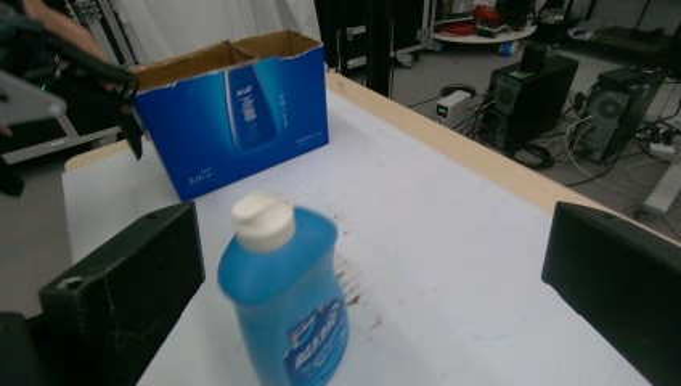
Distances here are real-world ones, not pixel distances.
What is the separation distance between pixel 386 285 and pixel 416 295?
0.107 feet

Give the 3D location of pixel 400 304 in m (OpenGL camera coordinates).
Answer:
(0.061, -0.113, -0.351)

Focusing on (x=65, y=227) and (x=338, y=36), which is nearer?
(x=65, y=227)

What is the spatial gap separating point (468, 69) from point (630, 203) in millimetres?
1460

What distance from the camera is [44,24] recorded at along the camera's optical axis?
23.7 cm

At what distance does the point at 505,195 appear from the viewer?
46.4 centimetres

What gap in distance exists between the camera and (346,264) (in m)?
0.39

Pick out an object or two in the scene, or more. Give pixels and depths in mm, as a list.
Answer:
- bottle [289, 306]: 206 mm
- box [232, 113]: 460 mm

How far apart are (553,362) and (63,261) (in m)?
1.62

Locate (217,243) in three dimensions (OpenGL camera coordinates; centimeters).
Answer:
(-15.0, -6.3, -42.9)

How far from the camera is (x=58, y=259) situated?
52.45 inches

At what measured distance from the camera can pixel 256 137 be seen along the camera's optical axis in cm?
50.0

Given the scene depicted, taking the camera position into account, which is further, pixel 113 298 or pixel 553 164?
pixel 553 164

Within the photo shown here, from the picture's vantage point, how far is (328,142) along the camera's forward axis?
1.923ft

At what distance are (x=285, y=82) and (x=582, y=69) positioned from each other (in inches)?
103.26

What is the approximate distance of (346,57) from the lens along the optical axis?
2.13 m

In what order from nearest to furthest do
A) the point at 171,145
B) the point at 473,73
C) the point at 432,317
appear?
1. the point at 432,317
2. the point at 171,145
3. the point at 473,73

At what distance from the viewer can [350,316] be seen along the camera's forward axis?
344mm
